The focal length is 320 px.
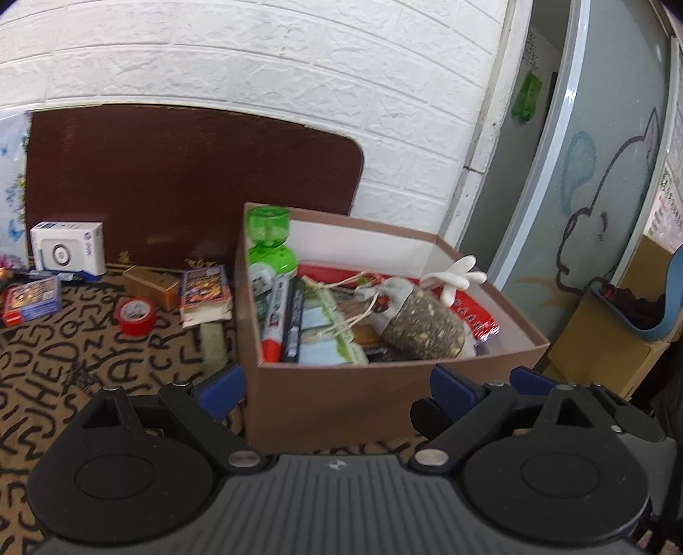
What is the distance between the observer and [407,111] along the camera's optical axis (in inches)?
16.74

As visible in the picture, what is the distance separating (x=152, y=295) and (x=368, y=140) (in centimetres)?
36.8

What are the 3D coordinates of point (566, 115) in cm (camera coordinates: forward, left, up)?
(44.8, -47.2, 35.7)

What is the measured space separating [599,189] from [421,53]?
63.7 cm

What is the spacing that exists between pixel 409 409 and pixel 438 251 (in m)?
0.296

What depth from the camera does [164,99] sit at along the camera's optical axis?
318 mm

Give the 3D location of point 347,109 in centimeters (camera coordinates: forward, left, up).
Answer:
(40.1, -1.5, 25.7)

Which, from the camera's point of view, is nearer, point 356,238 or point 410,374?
point 410,374

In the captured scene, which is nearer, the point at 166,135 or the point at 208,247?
the point at 166,135

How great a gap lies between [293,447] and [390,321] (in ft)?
0.440

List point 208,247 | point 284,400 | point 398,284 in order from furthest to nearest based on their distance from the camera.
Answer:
point 208,247 → point 398,284 → point 284,400

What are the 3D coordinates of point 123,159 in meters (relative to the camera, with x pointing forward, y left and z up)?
(0.310, 0.270, 0.165)

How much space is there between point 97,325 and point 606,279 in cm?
141.1

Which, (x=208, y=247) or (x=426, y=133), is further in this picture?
(x=426, y=133)

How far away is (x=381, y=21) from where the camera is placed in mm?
334

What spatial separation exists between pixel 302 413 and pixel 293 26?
450 mm

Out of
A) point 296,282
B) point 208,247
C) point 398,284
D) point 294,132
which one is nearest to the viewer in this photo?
point 398,284

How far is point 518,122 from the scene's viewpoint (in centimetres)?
141.1

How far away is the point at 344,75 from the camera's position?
37.3 centimetres

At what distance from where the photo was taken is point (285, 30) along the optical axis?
0.313 meters

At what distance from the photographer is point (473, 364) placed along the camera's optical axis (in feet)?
0.754

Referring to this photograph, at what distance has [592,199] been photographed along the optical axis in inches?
24.39

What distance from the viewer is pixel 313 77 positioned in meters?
0.363
